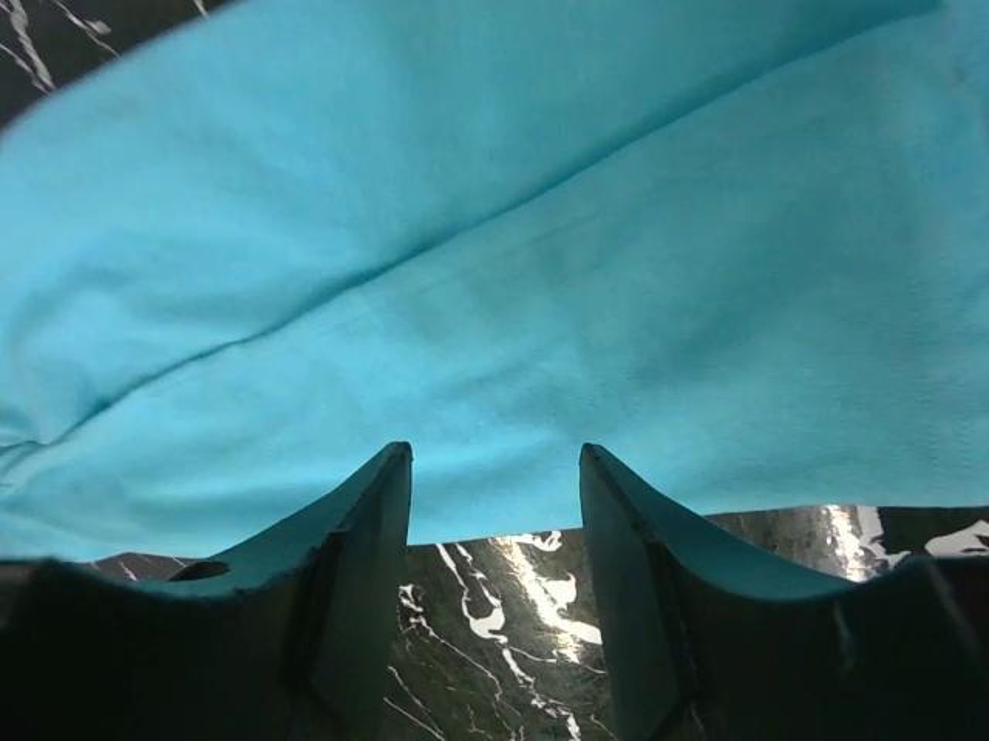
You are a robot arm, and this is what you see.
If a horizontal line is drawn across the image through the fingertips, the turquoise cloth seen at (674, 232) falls above it.
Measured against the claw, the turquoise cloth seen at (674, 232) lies right.
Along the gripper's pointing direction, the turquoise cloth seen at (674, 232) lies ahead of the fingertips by 0.046 meters.
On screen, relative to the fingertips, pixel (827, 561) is lower.
